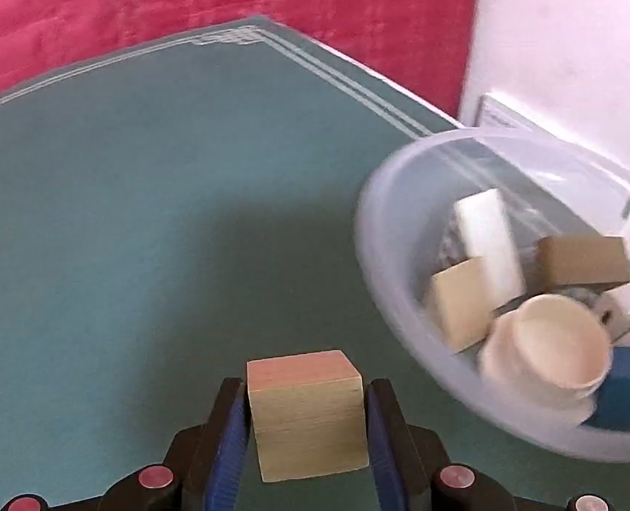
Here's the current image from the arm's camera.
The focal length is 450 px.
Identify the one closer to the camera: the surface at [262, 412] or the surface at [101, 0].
The surface at [262, 412], it seems.
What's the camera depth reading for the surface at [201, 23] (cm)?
Looks like 56 cm.
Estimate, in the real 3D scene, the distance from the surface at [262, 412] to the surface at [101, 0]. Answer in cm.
It comes to 57 cm.
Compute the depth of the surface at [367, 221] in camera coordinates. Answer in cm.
Close to 21 cm.
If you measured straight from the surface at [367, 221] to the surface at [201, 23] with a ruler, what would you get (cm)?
They're about 50 cm apart.
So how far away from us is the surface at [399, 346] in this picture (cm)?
The depth is 21 cm.
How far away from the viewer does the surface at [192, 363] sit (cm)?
The camera is 20 cm from the surface at [192, 363].
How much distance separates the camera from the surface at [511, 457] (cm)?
The surface at [511, 457] sits about 17 cm away.
